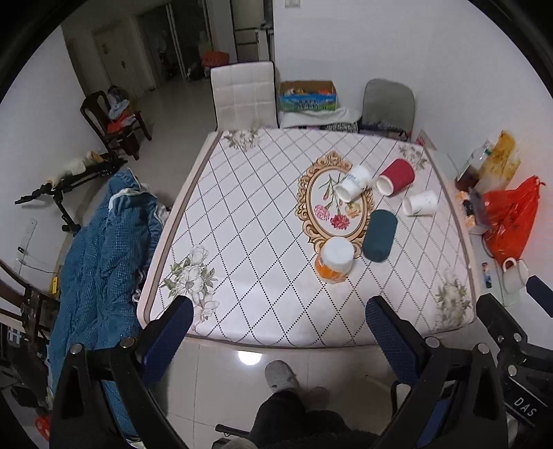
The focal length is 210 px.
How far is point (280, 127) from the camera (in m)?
1.23
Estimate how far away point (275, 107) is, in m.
1.21
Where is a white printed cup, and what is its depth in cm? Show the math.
Pixel: (358, 178)
Edge pixels: (345, 176), (362, 192)
Span in pixels = √((362 − 345)² + (192 − 176)²) = 23 px
Physical span ≈ 6.0 cm
Distance = focal length × physical span ÷ span in pixels = 210 × 6.0 ÷ 23 = 54.8 cm
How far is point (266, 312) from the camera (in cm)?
43.4
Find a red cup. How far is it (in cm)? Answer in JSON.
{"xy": [398, 175], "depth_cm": 52.5}
